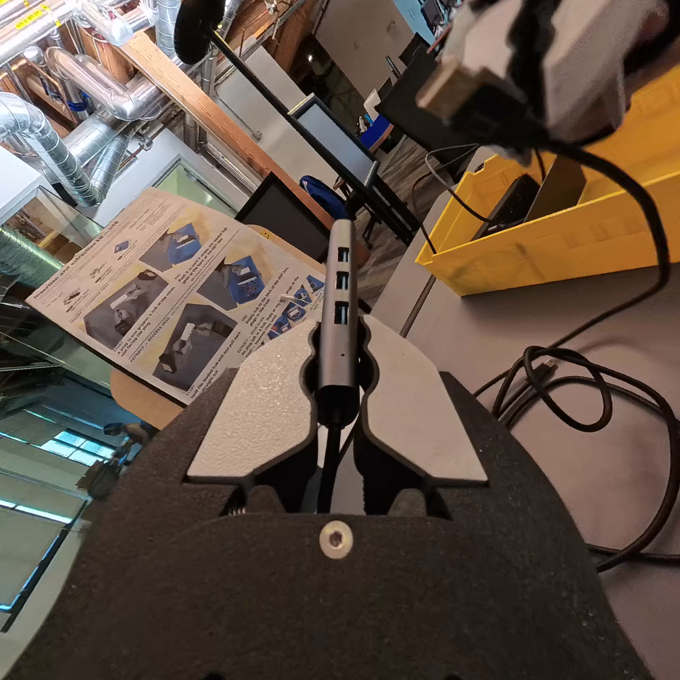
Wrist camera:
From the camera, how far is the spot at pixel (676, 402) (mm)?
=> 211 millimetres
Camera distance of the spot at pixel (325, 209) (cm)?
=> 321.2 centimetres
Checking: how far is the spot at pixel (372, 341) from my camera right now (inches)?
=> 4.3 inches
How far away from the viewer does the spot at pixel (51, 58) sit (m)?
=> 2.244 metres
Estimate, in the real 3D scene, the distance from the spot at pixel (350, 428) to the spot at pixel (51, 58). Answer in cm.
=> 372.9 centimetres
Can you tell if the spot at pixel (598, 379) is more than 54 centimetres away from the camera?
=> No
